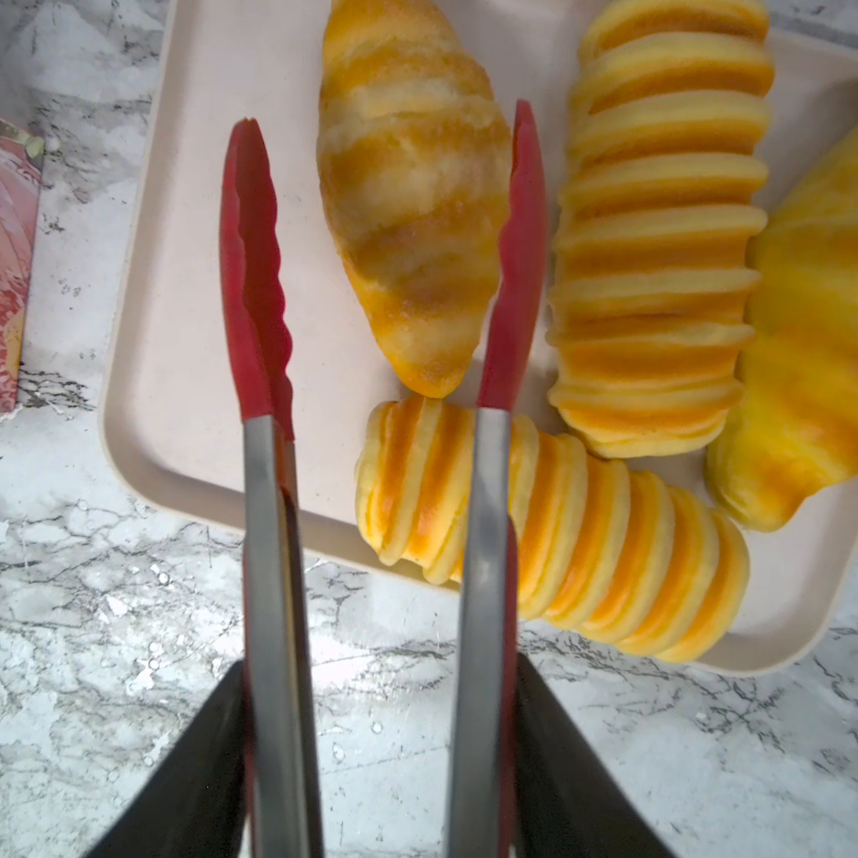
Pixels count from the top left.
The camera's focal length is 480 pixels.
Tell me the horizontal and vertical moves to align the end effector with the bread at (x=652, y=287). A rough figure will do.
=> 88 millimetres right / 54 millimetres up
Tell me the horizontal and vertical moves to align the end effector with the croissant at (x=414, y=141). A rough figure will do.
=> 10 millimetres right / 92 millimetres up
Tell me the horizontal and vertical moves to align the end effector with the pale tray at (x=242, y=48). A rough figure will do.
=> 54 millimetres left / 124 millimetres up
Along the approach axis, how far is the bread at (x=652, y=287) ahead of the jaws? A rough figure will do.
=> approx. 93 millimetres
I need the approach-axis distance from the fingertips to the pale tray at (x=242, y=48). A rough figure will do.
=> approx. 166 millimetres
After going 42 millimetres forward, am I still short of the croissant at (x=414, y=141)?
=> yes
